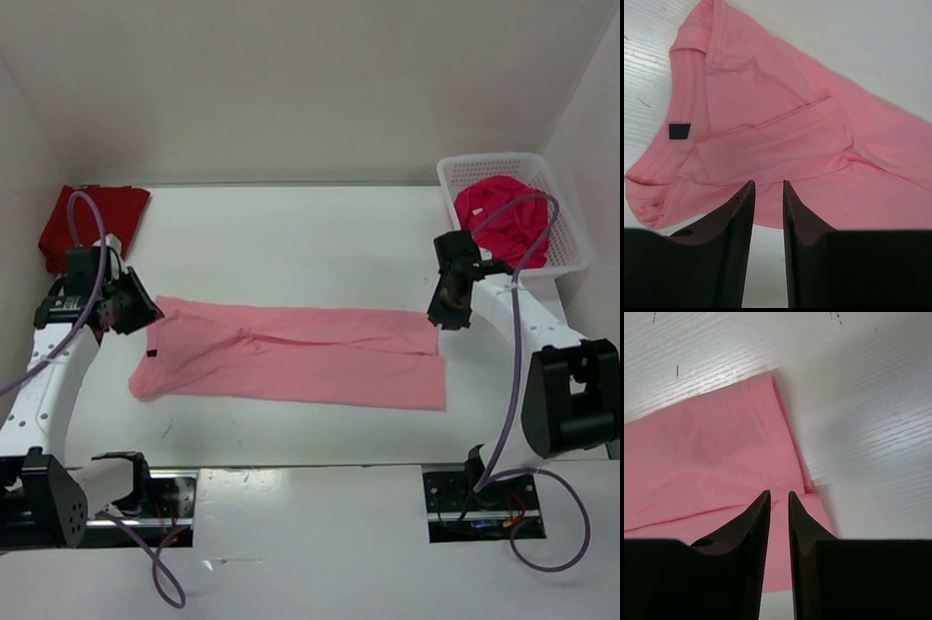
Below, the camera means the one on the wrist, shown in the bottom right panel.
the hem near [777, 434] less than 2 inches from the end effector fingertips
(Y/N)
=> N
